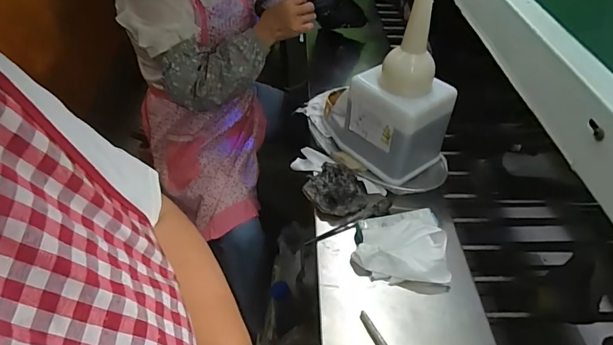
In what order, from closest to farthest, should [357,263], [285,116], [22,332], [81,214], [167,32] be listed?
[22,332], [81,214], [357,263], [167,32], [285,116]

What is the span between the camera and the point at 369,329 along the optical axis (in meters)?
0.597

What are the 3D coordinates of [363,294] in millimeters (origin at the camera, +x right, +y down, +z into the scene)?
(86, 183, 650)

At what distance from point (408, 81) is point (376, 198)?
0.210 meters

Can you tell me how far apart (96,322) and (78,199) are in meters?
0.065

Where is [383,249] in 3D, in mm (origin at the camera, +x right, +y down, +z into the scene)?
(123, 122, 688)

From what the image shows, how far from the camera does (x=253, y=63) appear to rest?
97.7 centimetres

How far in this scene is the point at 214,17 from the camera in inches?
40.85

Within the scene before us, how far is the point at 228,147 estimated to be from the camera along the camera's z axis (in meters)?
1.193

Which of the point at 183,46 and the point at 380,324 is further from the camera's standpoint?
the point at 183,46

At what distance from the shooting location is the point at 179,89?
0.961 m

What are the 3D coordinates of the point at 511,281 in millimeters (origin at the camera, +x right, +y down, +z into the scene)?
(340, 181, 717)

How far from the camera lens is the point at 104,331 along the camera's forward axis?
21.6 centimetres

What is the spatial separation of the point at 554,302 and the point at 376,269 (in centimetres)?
27.7

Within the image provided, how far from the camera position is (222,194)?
110.5 centimetres

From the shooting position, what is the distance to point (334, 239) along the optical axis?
723 millimetres

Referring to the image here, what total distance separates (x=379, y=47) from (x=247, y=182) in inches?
30.62

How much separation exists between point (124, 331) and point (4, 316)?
0.054 meters

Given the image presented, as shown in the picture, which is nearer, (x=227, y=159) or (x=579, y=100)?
(x=579, y=100)

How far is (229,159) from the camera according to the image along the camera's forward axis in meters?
1.171

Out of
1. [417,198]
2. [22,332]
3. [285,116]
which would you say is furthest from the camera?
[285,116]

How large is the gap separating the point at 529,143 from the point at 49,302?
0.910m

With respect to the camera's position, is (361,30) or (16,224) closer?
(16,224)
